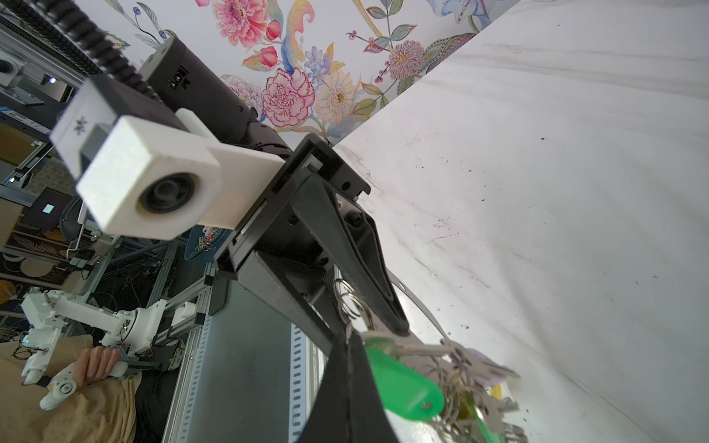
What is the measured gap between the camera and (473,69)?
0.493 metres

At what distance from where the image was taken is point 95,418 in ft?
2.365

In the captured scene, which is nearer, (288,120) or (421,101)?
(421,101)

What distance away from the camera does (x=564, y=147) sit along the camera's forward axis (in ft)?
1.086

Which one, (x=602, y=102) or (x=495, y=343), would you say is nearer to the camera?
(x=495, y=343)

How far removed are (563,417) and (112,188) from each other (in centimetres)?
37.0

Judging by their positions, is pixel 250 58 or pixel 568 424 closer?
pixel 568 424

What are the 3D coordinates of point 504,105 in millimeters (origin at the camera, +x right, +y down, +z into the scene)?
(267, -162, 415)

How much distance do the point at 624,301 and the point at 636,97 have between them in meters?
0.239

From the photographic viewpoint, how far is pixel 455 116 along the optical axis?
471 millimetres

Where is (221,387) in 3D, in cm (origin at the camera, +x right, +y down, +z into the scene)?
(-27.5, 37.2, 55.0)

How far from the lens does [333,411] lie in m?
0.061

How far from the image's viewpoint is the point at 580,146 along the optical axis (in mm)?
320

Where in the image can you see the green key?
(403, 383)

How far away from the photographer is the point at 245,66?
58.6 cm

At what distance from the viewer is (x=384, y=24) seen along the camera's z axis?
0.556 meters

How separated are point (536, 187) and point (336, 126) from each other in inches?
20.47
